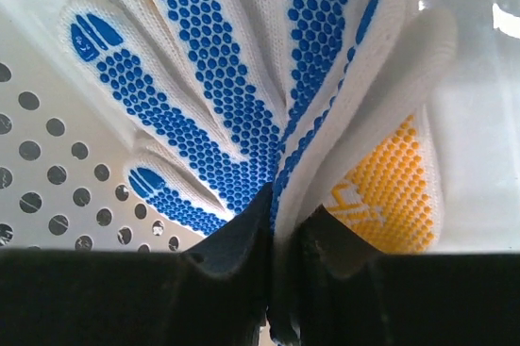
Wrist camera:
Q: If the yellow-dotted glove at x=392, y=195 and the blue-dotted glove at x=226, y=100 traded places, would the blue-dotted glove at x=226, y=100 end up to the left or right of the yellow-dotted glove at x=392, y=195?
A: Right.
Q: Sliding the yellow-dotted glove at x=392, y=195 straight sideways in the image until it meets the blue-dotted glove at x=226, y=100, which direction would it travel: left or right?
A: Left.
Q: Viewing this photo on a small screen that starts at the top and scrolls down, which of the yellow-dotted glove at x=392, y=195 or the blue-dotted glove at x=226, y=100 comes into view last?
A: The yellow-dotted glove.
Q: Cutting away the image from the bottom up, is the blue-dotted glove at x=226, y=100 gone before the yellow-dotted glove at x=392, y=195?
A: No.
